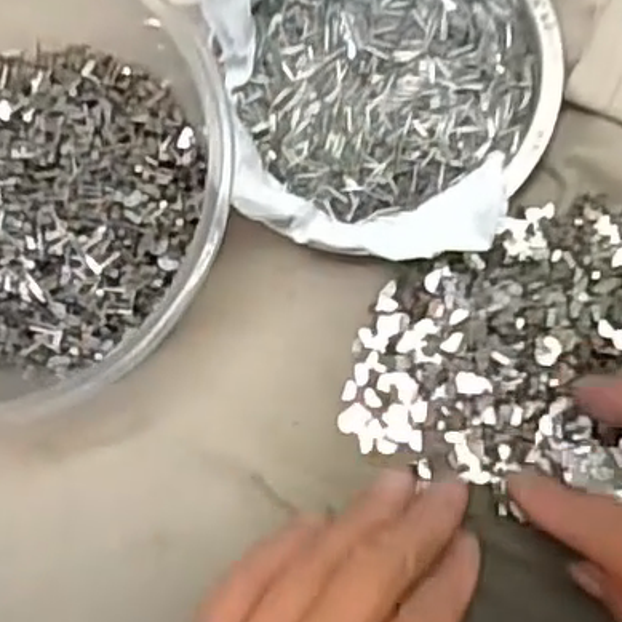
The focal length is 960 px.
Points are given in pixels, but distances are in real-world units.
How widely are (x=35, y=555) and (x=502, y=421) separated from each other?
0.160 m

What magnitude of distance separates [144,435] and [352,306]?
82mm

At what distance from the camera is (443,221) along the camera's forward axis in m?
0.302

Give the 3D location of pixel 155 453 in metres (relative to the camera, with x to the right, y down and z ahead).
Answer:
(-0.051, 0.047, 0.326)

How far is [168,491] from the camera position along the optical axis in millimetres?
324

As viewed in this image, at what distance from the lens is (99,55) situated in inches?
12.47

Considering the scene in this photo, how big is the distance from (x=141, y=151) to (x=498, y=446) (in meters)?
0.150

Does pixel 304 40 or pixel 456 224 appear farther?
pixel 304 40

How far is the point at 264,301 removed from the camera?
1.072ft

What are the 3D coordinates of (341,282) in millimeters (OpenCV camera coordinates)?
(10, -10, 324)

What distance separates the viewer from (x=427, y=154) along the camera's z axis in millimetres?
324

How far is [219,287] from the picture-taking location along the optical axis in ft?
1.082

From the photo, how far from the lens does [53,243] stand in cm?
30.8

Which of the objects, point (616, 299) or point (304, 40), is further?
point (304, 40)

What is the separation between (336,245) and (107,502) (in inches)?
4.50

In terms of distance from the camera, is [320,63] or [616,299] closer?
[616,299]

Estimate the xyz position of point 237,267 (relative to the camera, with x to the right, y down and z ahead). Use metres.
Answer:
(-0.025, -0.015, 0.329)

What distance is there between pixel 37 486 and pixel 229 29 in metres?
0.165

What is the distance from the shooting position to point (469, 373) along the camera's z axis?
12.27 inches

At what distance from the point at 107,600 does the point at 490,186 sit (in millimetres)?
182

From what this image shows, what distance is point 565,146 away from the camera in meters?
0.316
